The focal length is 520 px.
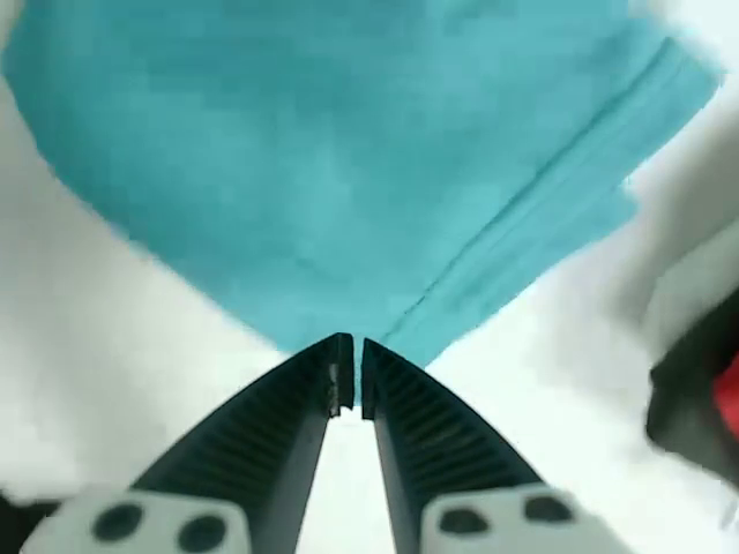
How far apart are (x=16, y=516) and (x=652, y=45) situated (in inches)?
13.37

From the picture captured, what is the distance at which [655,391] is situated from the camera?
0.182m

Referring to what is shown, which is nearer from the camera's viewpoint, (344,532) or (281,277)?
(281,277)

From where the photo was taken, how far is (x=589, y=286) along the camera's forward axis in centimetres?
19.9

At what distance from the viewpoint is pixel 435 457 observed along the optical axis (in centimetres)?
9.0

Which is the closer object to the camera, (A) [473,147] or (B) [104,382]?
(A) [473,147]

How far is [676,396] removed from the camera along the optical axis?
0.570ft

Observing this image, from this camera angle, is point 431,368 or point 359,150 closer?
point 359,150

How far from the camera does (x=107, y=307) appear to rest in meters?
0.209

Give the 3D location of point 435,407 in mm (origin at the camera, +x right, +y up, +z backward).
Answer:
(11, -26, -103)

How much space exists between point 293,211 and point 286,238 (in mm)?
11

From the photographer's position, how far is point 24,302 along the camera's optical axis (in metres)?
0.210

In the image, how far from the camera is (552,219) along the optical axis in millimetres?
188

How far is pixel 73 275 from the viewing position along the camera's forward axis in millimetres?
204

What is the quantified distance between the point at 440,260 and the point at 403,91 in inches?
2.44

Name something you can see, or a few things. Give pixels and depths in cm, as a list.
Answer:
- teal shirt [346,173]: 18.4 cm

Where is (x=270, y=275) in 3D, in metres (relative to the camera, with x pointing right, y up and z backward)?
(-0.043, 0.001, -0.202)

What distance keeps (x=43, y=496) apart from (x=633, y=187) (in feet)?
0.963
